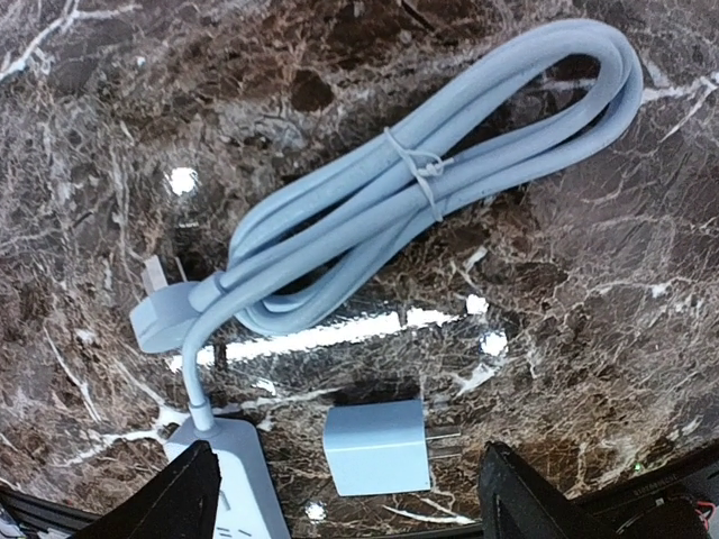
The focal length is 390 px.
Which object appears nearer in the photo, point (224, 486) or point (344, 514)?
point (224, 486)

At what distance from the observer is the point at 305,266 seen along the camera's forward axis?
4.52 inches

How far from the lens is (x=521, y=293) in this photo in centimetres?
14.5

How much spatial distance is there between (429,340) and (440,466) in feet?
0.249

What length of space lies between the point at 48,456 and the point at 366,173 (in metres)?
0.343

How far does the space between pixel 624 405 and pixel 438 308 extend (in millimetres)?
119

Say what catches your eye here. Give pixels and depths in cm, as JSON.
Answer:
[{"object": "small light-blue plug cube", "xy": [376, 447], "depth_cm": 14.3}, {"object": "pale blue power strip", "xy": [230, 483], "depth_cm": 16.1}]

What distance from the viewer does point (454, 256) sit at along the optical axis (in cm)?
14.3

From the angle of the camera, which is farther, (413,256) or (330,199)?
(413,256)

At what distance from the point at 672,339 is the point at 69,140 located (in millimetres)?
312

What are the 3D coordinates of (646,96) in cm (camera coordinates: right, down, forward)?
(12.1, -7.1, 11.3)

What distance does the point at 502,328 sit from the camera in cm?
15.0

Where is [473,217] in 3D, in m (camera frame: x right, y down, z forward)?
(0.046, -0.020, 0.138)

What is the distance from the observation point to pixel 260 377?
0.561ft

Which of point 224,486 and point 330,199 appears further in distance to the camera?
point 224,486

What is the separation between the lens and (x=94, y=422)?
0.203m

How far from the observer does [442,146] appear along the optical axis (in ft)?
0.341

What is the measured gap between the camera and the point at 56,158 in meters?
0.150
